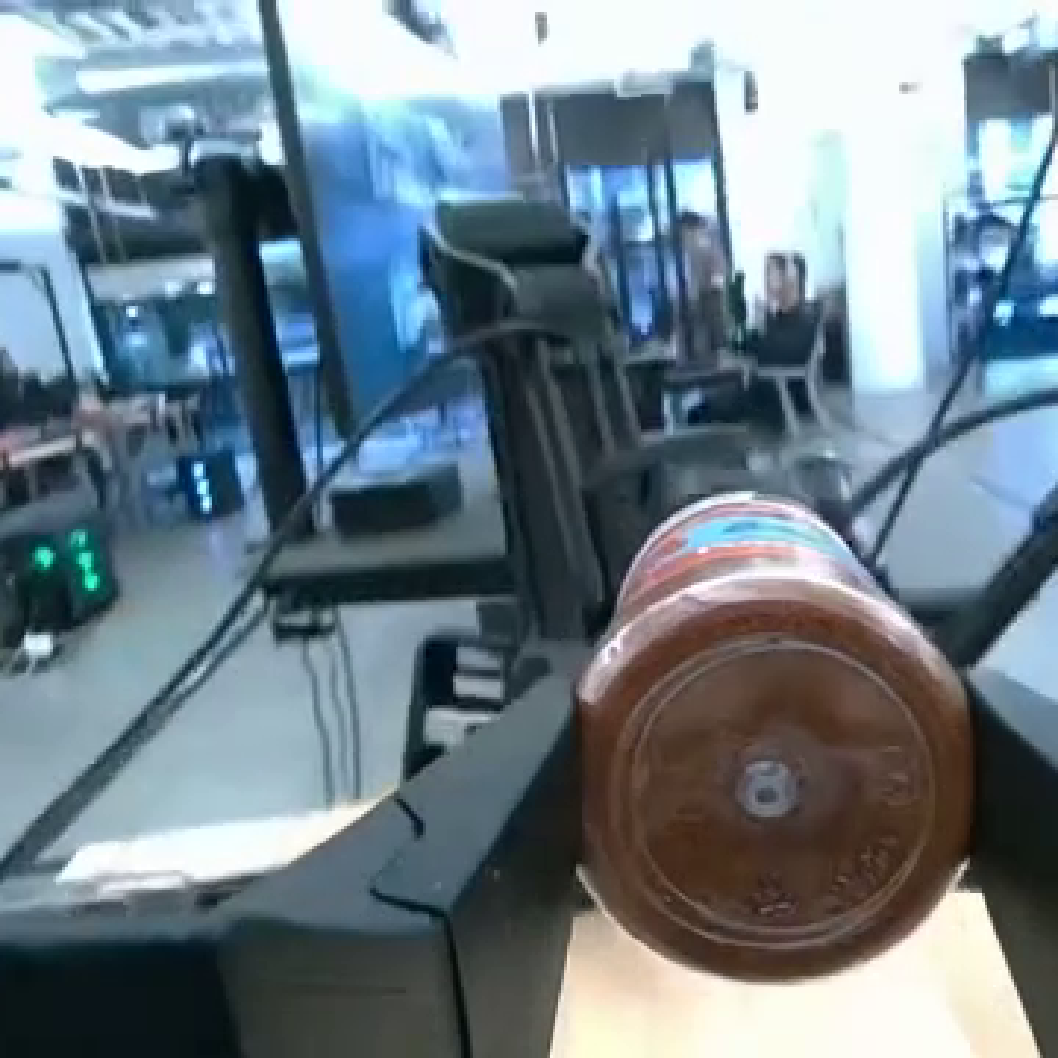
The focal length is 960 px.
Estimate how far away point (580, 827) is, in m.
0.094
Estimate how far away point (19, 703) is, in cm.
339.0
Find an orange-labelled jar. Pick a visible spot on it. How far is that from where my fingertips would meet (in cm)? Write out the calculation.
Where the fingertips would meet: pixel (760, 705), depth ~ 11.0 cm
Orange-labelled jar: pixel (771, 692), depth ~ 8.9 cm
Forward = object depth - fingertip depth = 8.9 - 11.0 = -2.1 cm
Right of the fingertips ~ -0.1 cm
Down from the fingertips ~ -0.5 cm
Straight-line distance = sqrt(forward**2 + right**2 + down**2) = sqrt((-2.1)**2 + (-0.1)**2 + (-0.5)**2) = 2.2 cm
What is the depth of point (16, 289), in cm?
454.3
